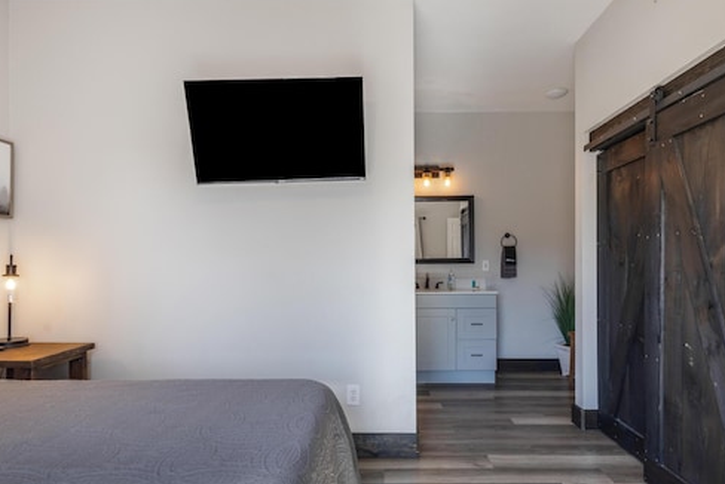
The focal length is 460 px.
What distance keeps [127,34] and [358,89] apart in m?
1.44

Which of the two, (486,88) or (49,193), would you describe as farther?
(486,88)

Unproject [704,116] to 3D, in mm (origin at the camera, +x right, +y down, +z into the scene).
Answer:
(1431, -522, 1912)

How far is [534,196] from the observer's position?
4875 millimetres

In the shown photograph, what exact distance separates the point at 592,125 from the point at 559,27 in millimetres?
714

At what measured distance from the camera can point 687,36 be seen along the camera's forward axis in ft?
6.78

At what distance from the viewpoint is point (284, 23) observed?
2779 mm

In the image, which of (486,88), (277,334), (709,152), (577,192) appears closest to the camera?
(709,152)

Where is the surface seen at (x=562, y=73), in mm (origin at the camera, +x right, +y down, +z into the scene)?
(1700, -1427, 3935)

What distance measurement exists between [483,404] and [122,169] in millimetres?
3117

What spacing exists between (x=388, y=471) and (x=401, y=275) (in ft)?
3.58

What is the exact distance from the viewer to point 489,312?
441 cm

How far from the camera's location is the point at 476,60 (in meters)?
3.69

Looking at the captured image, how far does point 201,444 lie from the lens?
124 centimetres

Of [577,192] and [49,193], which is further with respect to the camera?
[577,192]

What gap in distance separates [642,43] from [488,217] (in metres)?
2.58

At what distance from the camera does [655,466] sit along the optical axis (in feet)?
7.43

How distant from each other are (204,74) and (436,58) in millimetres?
1801

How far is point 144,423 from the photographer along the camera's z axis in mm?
1403

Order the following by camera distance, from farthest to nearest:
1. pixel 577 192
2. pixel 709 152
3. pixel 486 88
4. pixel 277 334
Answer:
pixel 486 88 > pixel 577 192 > pixel 277 334 > pixel 709 152

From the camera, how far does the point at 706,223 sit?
75.6 inches

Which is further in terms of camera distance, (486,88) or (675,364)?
(486,88)

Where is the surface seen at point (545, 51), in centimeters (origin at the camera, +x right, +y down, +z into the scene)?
(139, -144, 352)
